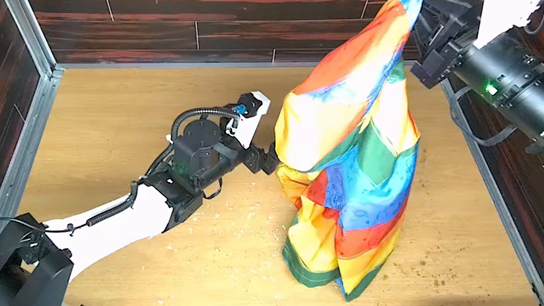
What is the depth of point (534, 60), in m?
0.370
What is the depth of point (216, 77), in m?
1.193
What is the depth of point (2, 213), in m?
0.982
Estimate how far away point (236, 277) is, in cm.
85.2
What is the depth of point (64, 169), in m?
1.017
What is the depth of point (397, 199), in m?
0.658
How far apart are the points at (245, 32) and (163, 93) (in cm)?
28.6
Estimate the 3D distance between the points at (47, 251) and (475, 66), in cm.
49.0
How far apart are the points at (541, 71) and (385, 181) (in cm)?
30.3
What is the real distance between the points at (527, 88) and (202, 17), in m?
0.844
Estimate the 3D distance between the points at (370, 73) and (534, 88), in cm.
14.1
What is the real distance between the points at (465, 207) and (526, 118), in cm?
67.4
